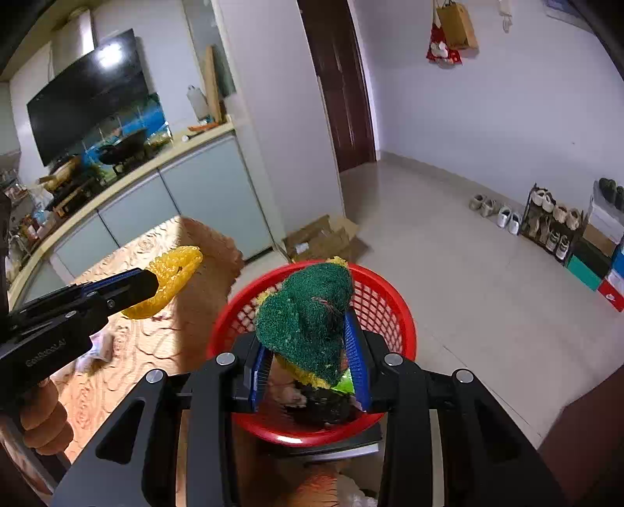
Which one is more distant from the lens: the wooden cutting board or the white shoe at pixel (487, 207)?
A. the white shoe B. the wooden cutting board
A.
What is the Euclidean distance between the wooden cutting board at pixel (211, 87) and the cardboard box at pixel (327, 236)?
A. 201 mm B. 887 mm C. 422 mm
B.
